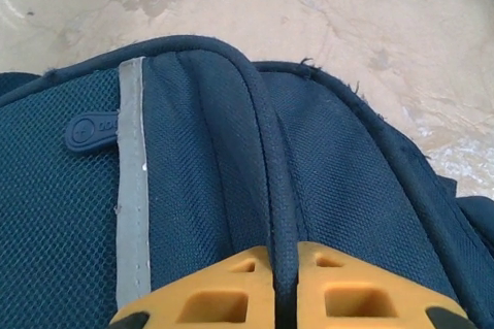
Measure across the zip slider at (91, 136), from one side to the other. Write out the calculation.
Physical span ≈ 1.4 cm
Opposite edges: (91, 112), (91, 151)
Span in the image = 151 − 112 = 39 px
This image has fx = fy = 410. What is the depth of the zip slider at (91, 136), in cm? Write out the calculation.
Depth = focal length × physical span / span in the image = 410 × 1.4 / 39 = 14.7 cm
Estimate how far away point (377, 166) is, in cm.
12.8
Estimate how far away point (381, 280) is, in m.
0.072
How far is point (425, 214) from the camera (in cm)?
12.1
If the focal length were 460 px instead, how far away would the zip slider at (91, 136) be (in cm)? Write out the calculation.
Depth = focal length × physical span / span in the image = 460 × 1.4 / 39 = 16.5 cm
